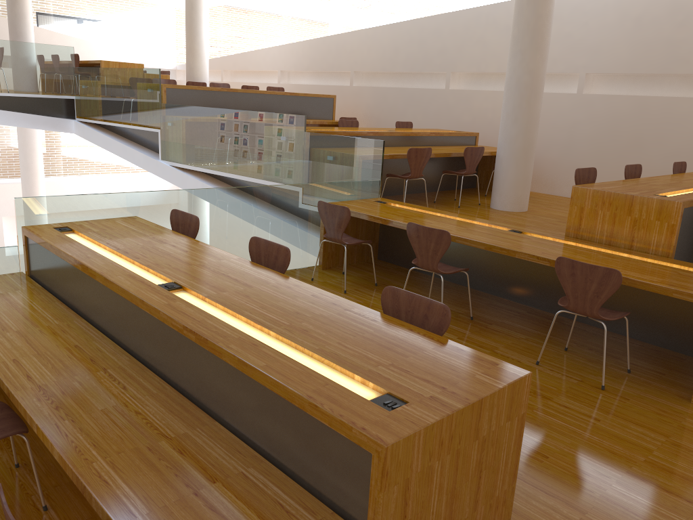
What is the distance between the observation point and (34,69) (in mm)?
9309

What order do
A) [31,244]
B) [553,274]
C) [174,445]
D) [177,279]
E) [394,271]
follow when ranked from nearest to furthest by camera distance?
[174,445], [177,279], [31,244], [553,274], [394,271]

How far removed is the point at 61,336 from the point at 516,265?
333 cm

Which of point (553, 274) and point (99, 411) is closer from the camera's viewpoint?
point (99, 411)

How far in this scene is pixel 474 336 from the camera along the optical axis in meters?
4.06

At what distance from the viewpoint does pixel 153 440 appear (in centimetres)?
213

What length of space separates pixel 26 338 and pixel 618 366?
3.35 m

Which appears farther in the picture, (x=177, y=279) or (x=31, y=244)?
(x=31, y=244)

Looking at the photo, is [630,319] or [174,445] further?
[630,319]

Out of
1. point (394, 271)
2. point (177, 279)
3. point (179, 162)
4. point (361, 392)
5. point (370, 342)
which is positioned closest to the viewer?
point (361, 392)

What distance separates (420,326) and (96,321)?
1.70 metres

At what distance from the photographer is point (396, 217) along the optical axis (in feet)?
16.0

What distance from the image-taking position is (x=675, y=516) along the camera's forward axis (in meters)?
2.34

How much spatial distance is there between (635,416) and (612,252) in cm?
136

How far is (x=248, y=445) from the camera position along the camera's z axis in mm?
2129

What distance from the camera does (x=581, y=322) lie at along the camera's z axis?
175 inches

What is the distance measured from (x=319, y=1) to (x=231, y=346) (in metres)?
10.7

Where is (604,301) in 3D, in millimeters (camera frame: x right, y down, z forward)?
(1433, 232, 3339)

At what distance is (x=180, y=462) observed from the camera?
2014 millimetres

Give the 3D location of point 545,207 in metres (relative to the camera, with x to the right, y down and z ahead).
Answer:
(2.42, -0.64, 7.30)

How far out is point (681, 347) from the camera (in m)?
3.97

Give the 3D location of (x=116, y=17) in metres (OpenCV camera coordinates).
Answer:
(-5.54, -5.84, 14.48)

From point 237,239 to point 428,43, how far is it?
20.2 feet
